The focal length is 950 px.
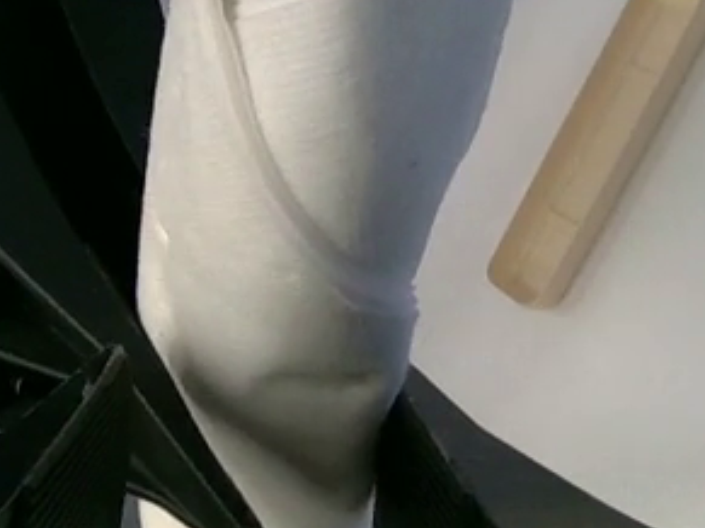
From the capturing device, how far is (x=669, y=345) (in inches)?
20.14

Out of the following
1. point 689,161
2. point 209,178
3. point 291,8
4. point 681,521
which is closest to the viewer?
point 291,8

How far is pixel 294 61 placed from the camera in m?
0.08

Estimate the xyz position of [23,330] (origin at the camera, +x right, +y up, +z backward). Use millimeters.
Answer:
(-66, -13, -186)

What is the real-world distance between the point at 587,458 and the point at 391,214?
18.74 inches

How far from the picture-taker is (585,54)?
596 mm

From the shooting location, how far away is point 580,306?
1.835 feet

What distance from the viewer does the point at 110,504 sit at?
107 mm

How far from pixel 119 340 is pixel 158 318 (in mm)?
32

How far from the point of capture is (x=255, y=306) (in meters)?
0.10

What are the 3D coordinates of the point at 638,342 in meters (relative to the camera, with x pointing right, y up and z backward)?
(0.152, -0.042, -0.525)

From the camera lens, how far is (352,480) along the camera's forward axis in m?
0.13

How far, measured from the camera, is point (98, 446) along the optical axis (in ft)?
0.33

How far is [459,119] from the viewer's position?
0.277 feet

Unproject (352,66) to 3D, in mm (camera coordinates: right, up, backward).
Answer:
(0, 16, -74)

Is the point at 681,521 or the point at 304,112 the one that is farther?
the point at 681,521

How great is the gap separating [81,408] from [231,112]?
0.04m

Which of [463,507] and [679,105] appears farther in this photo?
[679,105]

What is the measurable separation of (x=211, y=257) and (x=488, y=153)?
0.55m

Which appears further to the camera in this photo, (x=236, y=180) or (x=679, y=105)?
(x=679, y=105)

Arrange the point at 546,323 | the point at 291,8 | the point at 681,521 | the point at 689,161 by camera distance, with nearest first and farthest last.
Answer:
the point at 291,8 < the point at 681,521 < the point at 689,161 < the point at 546,323

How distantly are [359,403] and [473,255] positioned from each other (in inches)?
20.71
